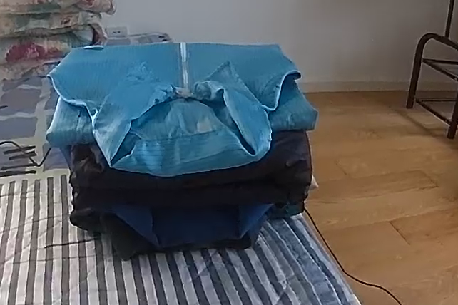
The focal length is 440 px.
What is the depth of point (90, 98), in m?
0.51
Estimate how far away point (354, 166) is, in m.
1.37
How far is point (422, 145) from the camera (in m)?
1.51
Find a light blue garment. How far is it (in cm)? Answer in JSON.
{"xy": [164, 110], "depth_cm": 48.9}
